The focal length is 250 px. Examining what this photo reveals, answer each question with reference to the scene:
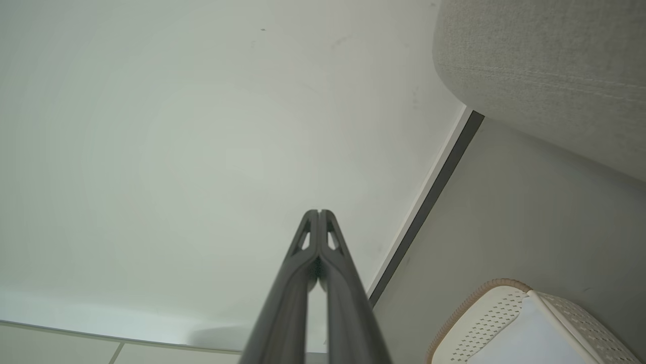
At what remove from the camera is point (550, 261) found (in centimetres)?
43.2

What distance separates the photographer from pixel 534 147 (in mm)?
500

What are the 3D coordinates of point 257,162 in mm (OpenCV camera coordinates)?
(-176, -105, 667)

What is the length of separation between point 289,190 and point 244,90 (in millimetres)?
284

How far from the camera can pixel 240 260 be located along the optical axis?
84.8 cm

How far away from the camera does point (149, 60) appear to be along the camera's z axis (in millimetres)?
527

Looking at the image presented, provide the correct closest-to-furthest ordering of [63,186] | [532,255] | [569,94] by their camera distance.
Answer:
[569,94] < [532,255] < [63,186]

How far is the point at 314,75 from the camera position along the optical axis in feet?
1.857

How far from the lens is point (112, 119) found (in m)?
0.585

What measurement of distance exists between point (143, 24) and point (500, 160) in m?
0.847

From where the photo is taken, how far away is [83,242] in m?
0.765

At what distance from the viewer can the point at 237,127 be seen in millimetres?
617

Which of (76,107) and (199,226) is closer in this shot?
(76,107)

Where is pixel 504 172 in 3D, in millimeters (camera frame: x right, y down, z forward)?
(421, -66, 559)

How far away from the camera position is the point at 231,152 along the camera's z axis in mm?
650

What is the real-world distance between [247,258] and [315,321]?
1.293 ft

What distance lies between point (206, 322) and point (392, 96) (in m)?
1.084

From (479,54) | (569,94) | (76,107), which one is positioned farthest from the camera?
(76,107)

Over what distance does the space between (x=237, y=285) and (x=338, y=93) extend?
0.743 meters

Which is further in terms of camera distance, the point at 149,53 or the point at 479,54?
the point at 149,53

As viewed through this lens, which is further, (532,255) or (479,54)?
(532,255)

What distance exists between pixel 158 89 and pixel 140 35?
109mm

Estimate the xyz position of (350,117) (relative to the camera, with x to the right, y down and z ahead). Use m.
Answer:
(0.069, -0.210, 0.621)
